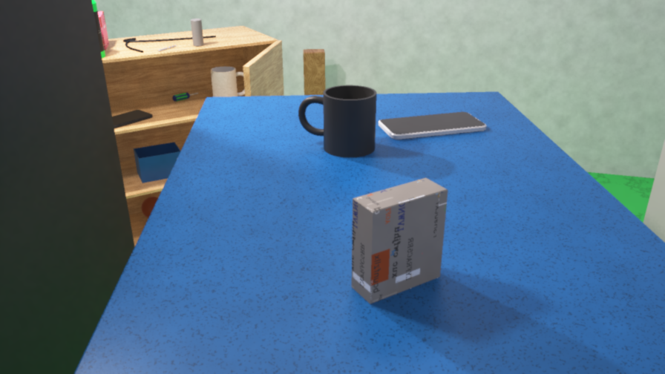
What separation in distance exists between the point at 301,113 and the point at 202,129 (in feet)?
0.556

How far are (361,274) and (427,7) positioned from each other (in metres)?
2.517

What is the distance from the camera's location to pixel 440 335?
1.454 feet

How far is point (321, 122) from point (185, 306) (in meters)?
0.465

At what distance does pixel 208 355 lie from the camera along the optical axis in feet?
1.389

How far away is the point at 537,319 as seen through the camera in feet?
1.508

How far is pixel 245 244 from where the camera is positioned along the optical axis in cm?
56.4

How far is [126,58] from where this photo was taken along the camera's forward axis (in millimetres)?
1362

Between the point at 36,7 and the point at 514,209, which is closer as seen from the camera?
the point at 514,209

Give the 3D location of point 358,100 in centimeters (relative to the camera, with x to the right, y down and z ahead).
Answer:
(3.3, -10.8, 72.8)

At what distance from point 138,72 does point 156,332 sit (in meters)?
1.315

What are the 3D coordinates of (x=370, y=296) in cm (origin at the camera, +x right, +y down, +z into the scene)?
(3.1, 8.9, 47.4)

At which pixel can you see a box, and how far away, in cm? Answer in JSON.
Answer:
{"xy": [397, 238], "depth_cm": 46.5}

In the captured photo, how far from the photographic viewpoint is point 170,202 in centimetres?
64.6

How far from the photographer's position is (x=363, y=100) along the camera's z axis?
28.75 inches

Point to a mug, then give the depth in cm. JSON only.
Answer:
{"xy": [345, 120], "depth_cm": 73.8}

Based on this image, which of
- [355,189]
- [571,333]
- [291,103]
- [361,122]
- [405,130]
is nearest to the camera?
[571,333]

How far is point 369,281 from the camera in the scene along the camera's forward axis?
1.541 feet

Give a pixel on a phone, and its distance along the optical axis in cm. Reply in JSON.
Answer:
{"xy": [431, 125], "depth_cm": 84.6}

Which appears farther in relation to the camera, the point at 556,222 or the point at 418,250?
the point at 556,222
